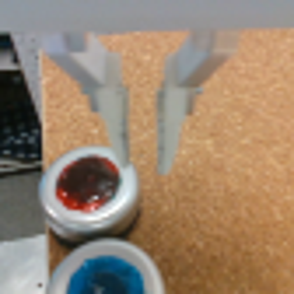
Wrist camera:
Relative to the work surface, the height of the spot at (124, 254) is 3.7 cm.
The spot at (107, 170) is 4.0 cm above the work surface.
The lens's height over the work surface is 24.8 cm.
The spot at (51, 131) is 0.0 cm above the work surface.
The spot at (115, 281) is 4.4 cm above the work surface.
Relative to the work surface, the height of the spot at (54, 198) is 3.8 cm.
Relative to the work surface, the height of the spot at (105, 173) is 4.0 cm.
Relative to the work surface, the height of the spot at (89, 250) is 3.7 cm.
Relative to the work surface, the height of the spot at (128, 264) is 4.3 cm.
